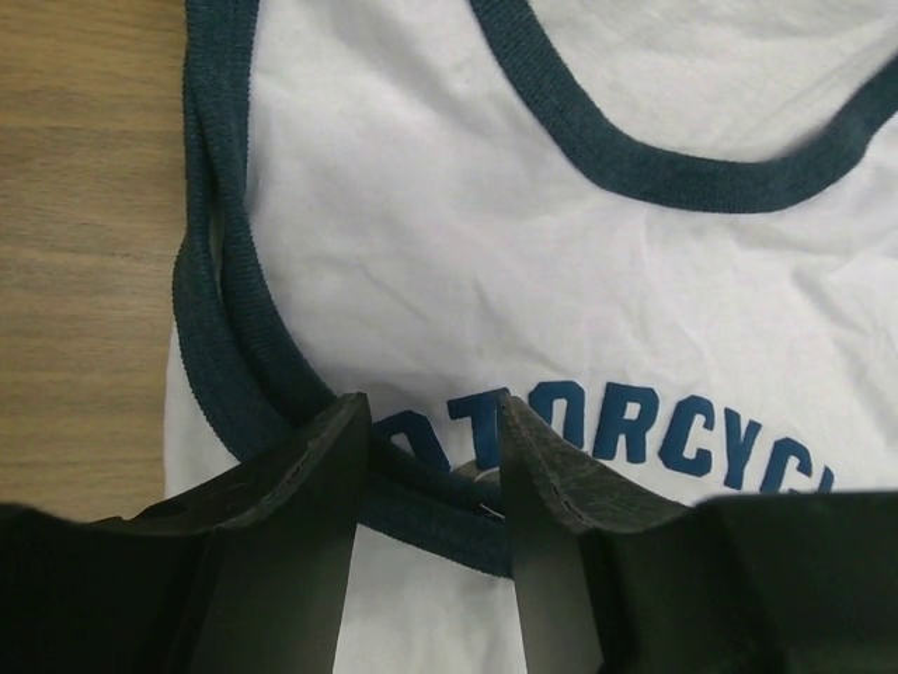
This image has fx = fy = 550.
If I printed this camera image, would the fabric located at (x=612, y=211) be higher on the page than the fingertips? yes
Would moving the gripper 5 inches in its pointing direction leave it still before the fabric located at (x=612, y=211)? no
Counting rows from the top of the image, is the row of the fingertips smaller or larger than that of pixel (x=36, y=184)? larger
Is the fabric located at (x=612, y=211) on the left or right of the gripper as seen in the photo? right
